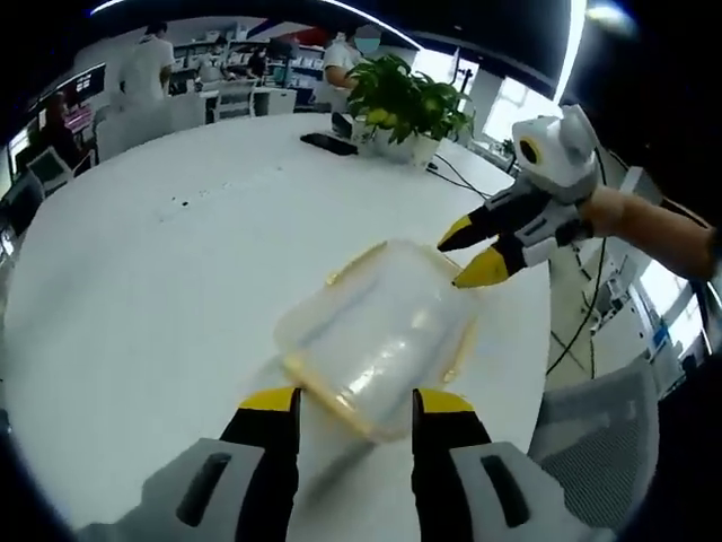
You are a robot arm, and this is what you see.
### How much distance separates the camera from the yellow latch @ (460, 348)? [inches] Answer in JSON.
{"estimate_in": 10}

### If you measured from the camera, would the point at (520, 132) or the white counter @ (169, 271) be closer? Answer in JSON.
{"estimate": "point at (520, 132)"}

### Compared with the point at (486, 350), is the point at (201, 416) farther from the camera? Answer in JSON.
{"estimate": false}

### The point at (364, 344) closer than the point at (193, 384)? Answer in JSON.
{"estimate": false}

### How far off is the point at (249, 324) from whoever took this picture? [inches] Answer in JSON.
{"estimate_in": 8}

### Is the point at (404, 370) at less than 3.7 inches from the camera? Answer in JSON.
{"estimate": false}

### What is the true 3D distance from the white counter @ (169, 271) to the yellow latch @ (460, 348)? [inches] Answer in JSON.
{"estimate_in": 14}

